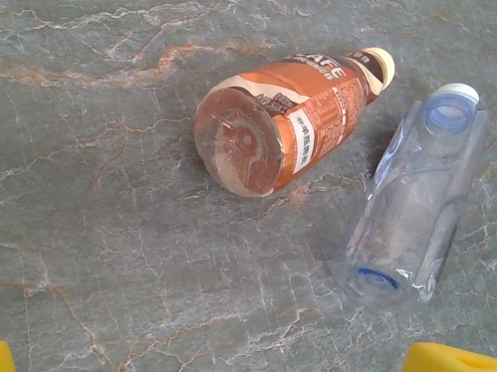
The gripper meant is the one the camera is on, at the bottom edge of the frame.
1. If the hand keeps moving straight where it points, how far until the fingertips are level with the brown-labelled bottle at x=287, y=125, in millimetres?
100 mm
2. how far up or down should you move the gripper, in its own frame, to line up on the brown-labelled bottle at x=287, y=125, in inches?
up by 1.3 in
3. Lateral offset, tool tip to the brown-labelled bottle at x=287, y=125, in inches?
right by 1.3 in
